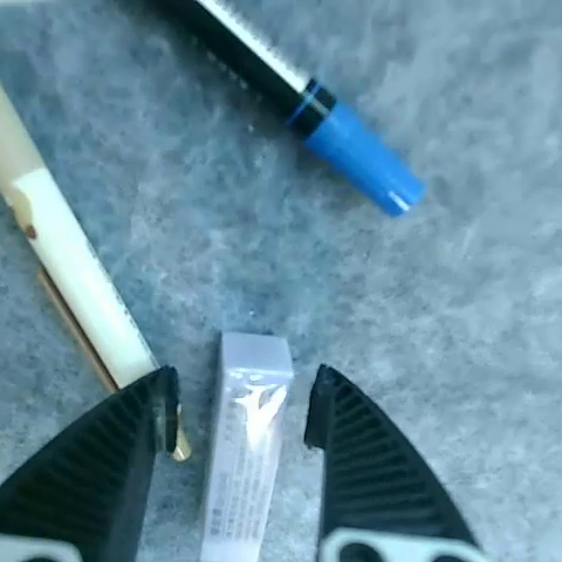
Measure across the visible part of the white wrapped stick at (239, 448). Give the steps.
Real size ≈ 1.6 cm
Edge pixels: (210, 446), (279, 453)
Size in the image = √((279 − 210)² + (453 − 446)²) = 69 px
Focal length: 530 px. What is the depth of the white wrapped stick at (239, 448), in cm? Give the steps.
Distance = focal length × real size / size in the image = 530 × 1.6 / 69 = 12.3 cm
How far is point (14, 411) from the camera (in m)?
0.140
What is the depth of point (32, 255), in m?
0.123
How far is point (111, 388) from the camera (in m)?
0.130
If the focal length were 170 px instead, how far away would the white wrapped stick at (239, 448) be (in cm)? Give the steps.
Distance = focal length × real size / size in the image = 170 × 1.6 / 69 = 3.9 cm
